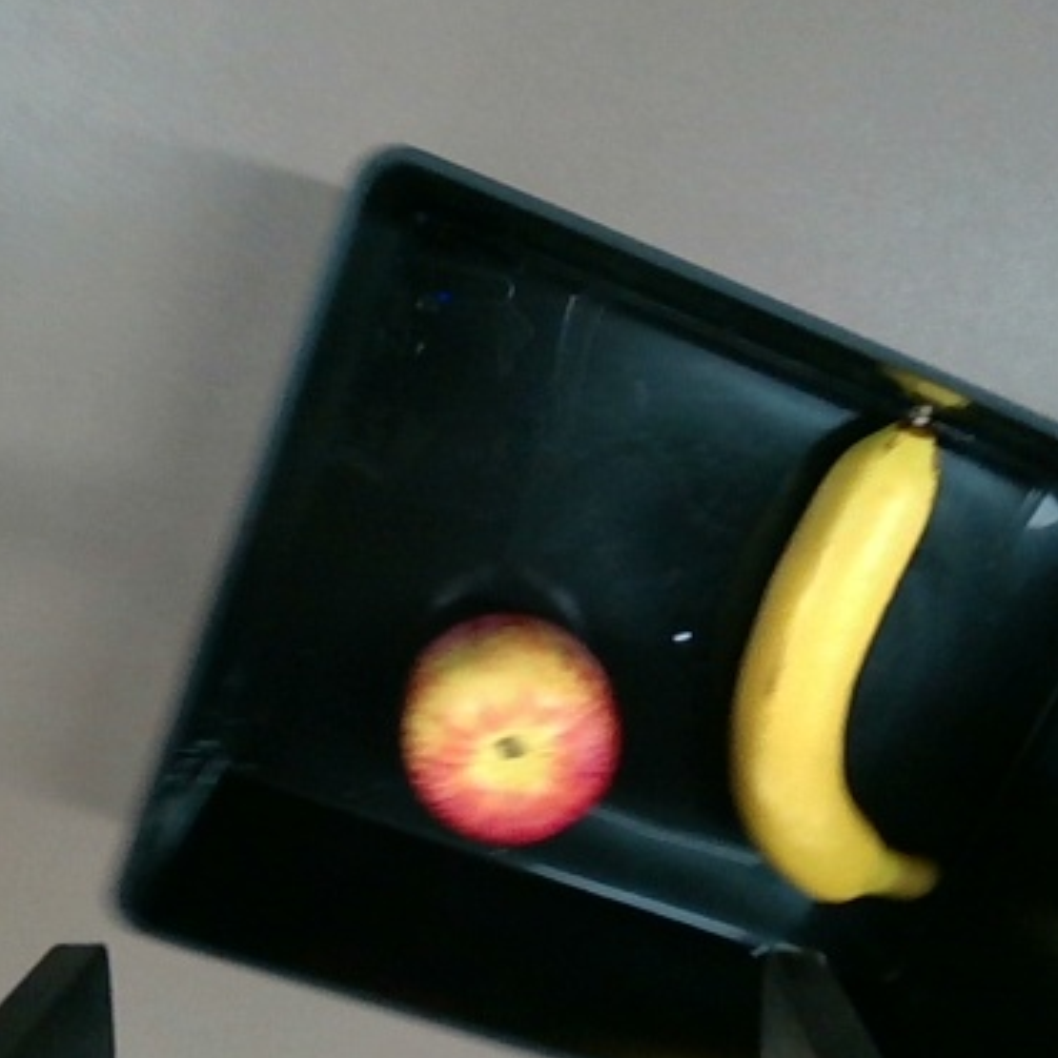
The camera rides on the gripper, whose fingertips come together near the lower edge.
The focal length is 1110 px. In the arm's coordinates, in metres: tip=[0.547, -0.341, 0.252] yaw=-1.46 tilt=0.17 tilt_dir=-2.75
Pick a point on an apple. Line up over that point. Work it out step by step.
Apple: pixel (513, 736)
Spot straight below the gripper: (444, 582)
Error right in the picture ≈ 0.021 m
Error up in the picture ≈ -0.035 m
Picture right, in the arm's axes = (cos(yaw), sin(yaw)) = (cos(-1.46), sin(-1.46)) = (0.111, -0.994)
Picture up, in the arm's axes = (-sin(yaw), cos(yaw)) = (0.994, 0.111)
Move = error right × picture right + error up × picture up = 0.021 × (0.111, -0.994) + (-0.035) × (0.994, 0.111) = (-0.032, -0.025) m
Target = tip + move = (0.547, -0.341) + (-0.032, -0.025) = (0.515, -0.366) m
Distance to move = √((-0.032)² + (-0.025)²) = 0.041 m
Already lined up (within 0.02 m)? 0.041 ≥ 0.02, so no
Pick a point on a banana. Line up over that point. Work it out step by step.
Banana: pixel (836, 576)
Spot straight below the gripper: (444, 582)
Error right in the picture ≈ 0.134 m
Error up in the picture ≈ 0.009 m
Picture right, in the arm's axes = (cos(yaw), sin(yaw)) = (cos(-1.46), sin(-1.46)) = (0.111, -0.994)
Picture up, in the arm's axes = (-sin(yaw), cos(yaw)) = (0.994, 0.111)
Move = error right × picture right + error up × picture up = 0.134 × (0.111, -0.994) + 0.009 × (0.994, 0.111) = (0.024, -0.132) m
Target = tip + move = (0.547, -0.341) + (0.024, -0.132) = (0.571, -0.473) m
Distance to move = √(0.024² + (-0.132)²) = 0.134 m
Already lined up (within 0.02 m)? 0.134 ≥ 0.02, so no
